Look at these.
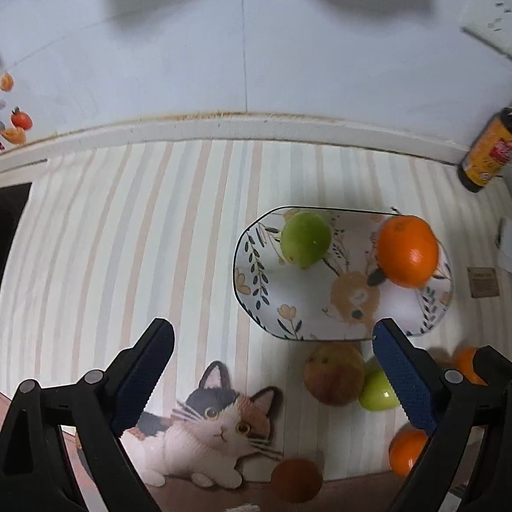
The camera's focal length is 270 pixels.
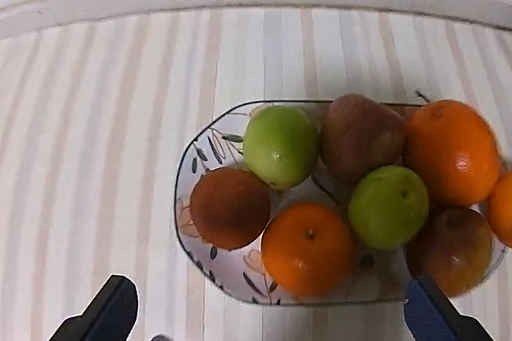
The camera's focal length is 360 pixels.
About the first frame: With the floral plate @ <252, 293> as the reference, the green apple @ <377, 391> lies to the right in the picture.
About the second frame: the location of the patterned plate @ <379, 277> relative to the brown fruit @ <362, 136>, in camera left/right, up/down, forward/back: 20 mm to the right, 100 mm down and 23 mm forward
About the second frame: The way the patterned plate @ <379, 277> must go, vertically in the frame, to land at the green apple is up.
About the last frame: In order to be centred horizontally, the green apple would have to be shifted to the left.
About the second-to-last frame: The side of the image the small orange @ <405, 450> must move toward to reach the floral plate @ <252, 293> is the left.
